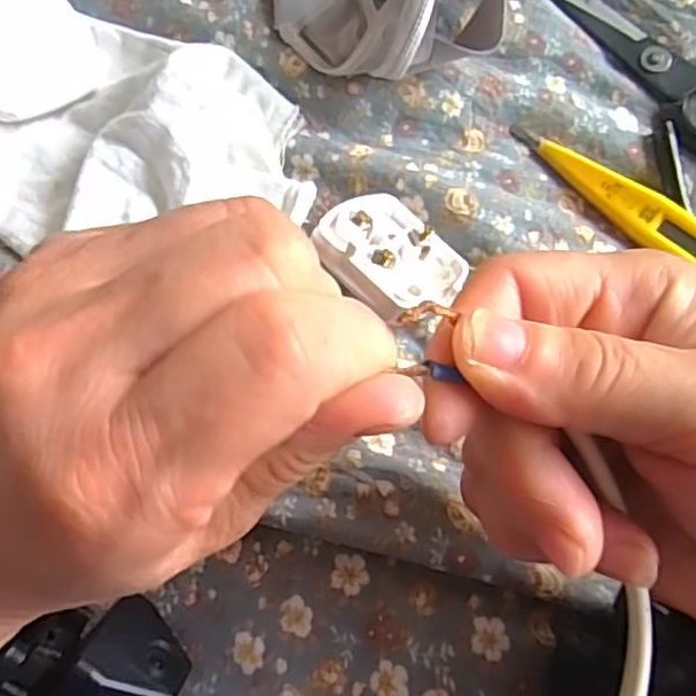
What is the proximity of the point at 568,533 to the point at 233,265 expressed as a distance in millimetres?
85

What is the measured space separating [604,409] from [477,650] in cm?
11.5

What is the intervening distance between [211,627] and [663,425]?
16.3 centimetres

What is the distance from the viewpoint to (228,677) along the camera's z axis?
8.96 inches

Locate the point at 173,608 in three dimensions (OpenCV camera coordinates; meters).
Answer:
(-0.056, 0.086, 0.239)

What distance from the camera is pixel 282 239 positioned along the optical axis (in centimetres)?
12.5

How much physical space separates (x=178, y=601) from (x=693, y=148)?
258 mm

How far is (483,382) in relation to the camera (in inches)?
5.44

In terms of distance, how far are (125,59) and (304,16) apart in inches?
3.09

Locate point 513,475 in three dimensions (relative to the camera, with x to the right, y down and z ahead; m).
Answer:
(0.036, 0.027, 0.147)

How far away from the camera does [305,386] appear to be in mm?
117

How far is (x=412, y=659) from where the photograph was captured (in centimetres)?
21.5

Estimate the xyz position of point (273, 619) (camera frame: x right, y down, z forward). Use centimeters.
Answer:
(-2.2, 8.7, 22.7)

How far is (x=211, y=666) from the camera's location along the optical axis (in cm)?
23.0

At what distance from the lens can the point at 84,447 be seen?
11.9 cm

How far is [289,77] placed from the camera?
287 mm

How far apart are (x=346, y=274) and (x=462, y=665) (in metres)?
0.13

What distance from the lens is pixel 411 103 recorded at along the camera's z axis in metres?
0.28
